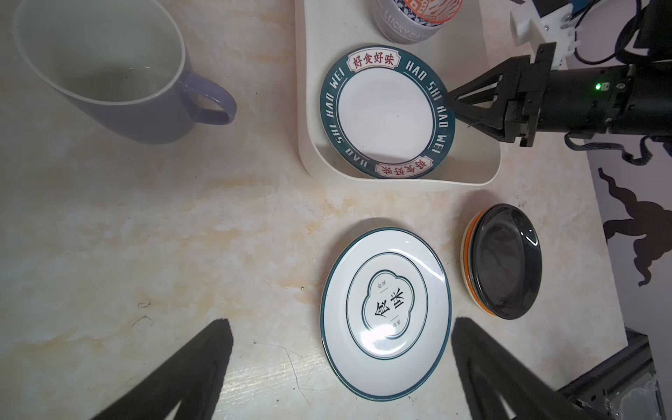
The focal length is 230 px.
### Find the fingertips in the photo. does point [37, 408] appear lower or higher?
Point [37, 408] is lower in the photo.

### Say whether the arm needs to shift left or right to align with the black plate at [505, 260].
Right, no doubt.

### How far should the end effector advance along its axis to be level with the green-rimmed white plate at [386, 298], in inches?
6.1 inches more.

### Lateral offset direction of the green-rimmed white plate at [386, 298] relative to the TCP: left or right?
The answer is right.

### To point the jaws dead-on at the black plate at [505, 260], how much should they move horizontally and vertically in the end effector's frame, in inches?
The in-plane displacement from the gripper axis to the black plate at [505, 260] amounts to 10.0 inches to the right and 5.7 inches down.

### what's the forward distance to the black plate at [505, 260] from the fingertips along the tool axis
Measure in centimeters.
21.5 centimeters or so.

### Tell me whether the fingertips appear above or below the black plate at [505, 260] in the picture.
The fingertips appear below the black plate at [505, 260] in the picture.

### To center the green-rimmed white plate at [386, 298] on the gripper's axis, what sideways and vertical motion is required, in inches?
The gripper should go 2.5 inches to the right and 5.9 inches down.

